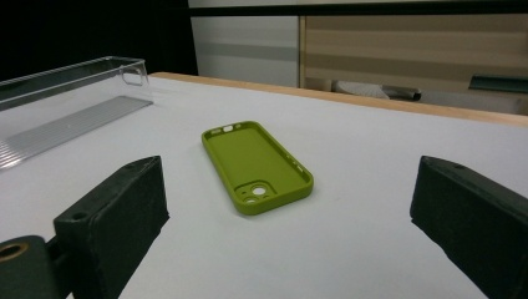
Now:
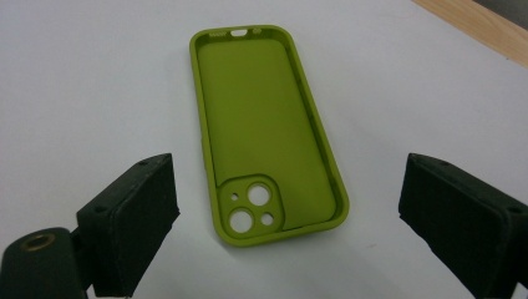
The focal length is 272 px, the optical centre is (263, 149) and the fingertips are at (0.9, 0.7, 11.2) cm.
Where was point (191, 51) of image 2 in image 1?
[202, 140]
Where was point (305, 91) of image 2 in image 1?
[274, 143]
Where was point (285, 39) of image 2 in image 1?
[256, 125]
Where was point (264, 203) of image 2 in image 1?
[263, 193]
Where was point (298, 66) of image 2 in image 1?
[267, 135]
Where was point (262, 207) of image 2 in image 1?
[262, 194]
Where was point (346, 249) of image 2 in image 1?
[321, 202]
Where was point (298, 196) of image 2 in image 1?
[282, 184]
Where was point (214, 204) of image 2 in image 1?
[233, 196]
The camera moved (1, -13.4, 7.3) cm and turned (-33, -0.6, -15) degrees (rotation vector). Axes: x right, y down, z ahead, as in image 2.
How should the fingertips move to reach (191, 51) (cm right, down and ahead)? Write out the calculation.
Match in image 1: (202, 140)
Lens distortion: small
Without the rotation = (202, 140) rotated by (33, 0.6, 15) degrees = (221, -60)
Shift in y = -60 − 51 = -111 px
Pixels from centre = -60 − 149 = -209 px
Depth = (focal length × move down − pixels from centre × move ahead) ÷ shift = (272 × (-13.4) − (-209) × 7.3) ÷ (-111) = (-3644.8 − (-1525.7)) ÷ (-111) = -2119.1 ÷ (-111) = 19.1 cm
Right of the camera = (x − centre x) × depth ÷ focal length = (191 − 263) × 19.1 ÷ 272 = -5.1 cm
Down from the camera = (y − centre y) × depth ÷ focal length = (51 − 149) × 19.1 ÷ 272 = -6.9 cm
From the fingertips = (right, down, depth) − fingertips = (-5.1, -6.9, 19.1) − (0.9, 0.7, 11.2) = (-6.0, -7.6, 7.9) cm
Is that point where the fingertips would close? no
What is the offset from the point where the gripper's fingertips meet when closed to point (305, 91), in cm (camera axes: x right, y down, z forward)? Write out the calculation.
Match in image 1: (274, 143)
Lens distortion: small
Without the rotation = (274, 143) rotated by (33, 0.6, 15) degrees = (305, -29)
Shift in y = -29 − 91 = -120 px
Pixels from centre = -29 − 149 = -178 px
Depth = (focal length × move down − pixels from centre × move ahead) ÷ shift = (272 × (-13.4) − (-178) × 7.3) ÷ (-120) = (-3644.8 − (-1299.4)) ÷ (-120) = -2345.4 ÷ (-120) = 19.5 cm
Right of the camera = (x − centre x) × depth ÷ focal length = (305 − 263) × 19.5 ÷ 272 = 3.0 cm
Down from the camera = (y − centre y) × depth ÷ focal length = (91 − 149) × 19.5 ÷ 272 = -4.2 cm
From the fingertips = (right, down, depth) − fingertips = (3.0, -4.2, 19.5) − (0.9, 0.7, 11.2) = (2.1, -4.9, 8.3) cm
Is that point where the fingertips would close? no
